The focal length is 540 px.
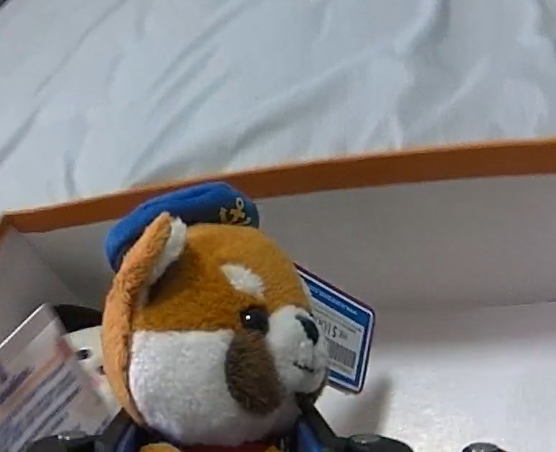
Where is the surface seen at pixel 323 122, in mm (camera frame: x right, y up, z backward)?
(34, 77, -397)

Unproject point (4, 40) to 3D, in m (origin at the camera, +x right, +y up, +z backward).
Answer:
(-0.466, 0.339, -0.822)

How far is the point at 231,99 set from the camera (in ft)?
1.487

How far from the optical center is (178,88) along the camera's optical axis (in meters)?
0.492

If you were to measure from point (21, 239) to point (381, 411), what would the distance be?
0.678ft

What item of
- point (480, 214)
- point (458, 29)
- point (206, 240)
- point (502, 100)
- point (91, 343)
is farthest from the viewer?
point (458, 29)

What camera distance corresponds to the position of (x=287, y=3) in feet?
1.778

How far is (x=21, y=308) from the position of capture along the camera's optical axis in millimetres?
265

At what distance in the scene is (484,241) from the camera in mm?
224

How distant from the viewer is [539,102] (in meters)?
0.351

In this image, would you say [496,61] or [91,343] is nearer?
[91,343]

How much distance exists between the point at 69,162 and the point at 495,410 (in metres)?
0.411

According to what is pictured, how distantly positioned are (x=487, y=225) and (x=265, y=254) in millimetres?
125

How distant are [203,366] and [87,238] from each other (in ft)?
0.551

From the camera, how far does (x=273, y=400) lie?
116mm

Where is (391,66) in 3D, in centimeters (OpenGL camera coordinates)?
(9.2, 12.8, -41.5)

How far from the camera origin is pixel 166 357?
0.111 metres

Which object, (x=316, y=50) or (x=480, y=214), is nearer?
(x=480, y=214)

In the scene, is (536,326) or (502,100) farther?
(502,100)

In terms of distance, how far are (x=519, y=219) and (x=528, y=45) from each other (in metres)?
0.258

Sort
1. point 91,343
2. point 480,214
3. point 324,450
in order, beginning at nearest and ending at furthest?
1. point 324,450
2. point 480,214
3. point 91,343

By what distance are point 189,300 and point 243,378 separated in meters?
0.021

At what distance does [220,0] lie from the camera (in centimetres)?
59.8
